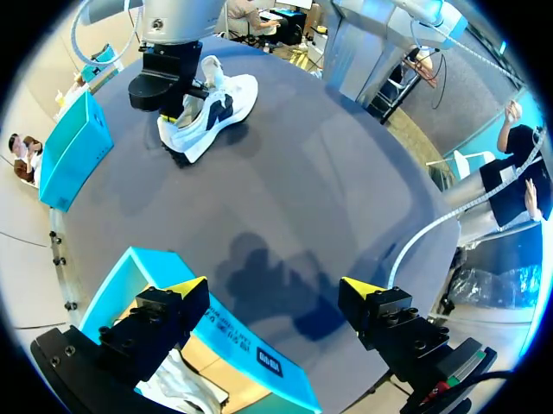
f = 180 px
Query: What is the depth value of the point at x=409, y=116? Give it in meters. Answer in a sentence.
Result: The point at x=409, y=116 lies at roughly 1.605 meters from the camera.
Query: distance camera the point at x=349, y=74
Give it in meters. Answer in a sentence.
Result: The range from the camera to the point at x=349, y=74 is 0.617 meters.
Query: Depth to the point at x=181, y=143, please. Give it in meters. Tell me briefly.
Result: The depth at the point at x=181, y=143 is 0.310 meters.
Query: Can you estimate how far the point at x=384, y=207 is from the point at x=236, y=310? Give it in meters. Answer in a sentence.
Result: The 3D distance between the point at x=236, y=310 and the point at x=384, y=207 comes to 0.396 meters.
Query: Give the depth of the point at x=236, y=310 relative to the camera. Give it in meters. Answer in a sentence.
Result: In this image, the depth of the point at x=236, y=310 is roughly 0.302 meters.
